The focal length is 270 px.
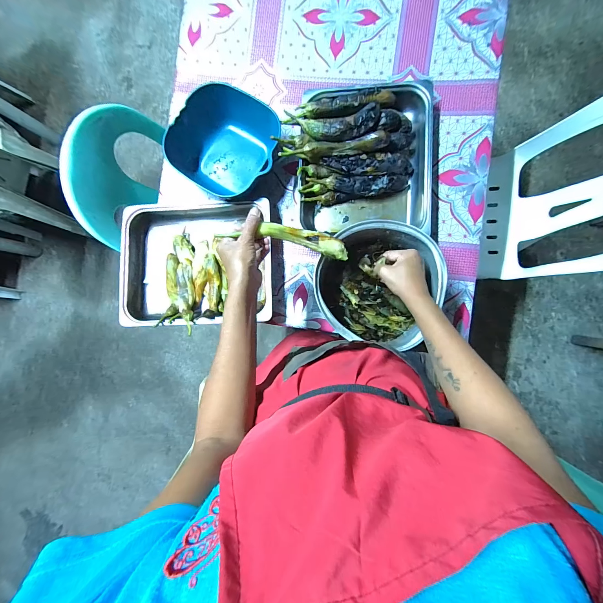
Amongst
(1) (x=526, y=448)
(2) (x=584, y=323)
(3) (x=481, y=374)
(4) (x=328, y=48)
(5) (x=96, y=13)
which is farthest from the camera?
(5) (x=96, y=13)

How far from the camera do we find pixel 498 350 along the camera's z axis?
1273 mm

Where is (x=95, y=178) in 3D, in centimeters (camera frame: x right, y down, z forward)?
(-47.1, -28.2, 62.4)

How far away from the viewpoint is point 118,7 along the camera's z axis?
1447 millimetres

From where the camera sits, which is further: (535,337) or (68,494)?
(68,494)

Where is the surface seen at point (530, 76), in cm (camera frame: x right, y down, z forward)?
(107.2, -105.6, 128.1)

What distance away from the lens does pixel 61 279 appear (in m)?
1.527

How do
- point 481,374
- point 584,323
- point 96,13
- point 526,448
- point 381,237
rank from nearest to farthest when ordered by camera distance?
point 526,448
point 481,374
point 381,237
point 584,323
point 96,13

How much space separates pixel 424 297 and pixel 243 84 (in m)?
0.628

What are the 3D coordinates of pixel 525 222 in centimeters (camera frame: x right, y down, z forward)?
(68.7, -24.4, 83.9)

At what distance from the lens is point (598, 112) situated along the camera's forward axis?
2.138ft

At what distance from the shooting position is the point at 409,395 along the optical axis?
332 millimetres

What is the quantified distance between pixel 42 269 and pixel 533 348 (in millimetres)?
2501

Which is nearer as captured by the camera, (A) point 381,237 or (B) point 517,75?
(A) point 381,237

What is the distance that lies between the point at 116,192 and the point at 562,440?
1.869 meters

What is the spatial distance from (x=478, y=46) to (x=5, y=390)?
253.4 cm

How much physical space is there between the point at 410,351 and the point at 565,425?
1323 mm

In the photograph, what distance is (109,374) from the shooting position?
4.731ft

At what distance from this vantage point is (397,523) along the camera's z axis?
0.482 ft

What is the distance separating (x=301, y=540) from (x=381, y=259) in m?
0.419

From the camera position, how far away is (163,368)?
4.571ft

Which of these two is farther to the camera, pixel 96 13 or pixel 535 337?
pixel 96 13

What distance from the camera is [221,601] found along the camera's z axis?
0.117 metres
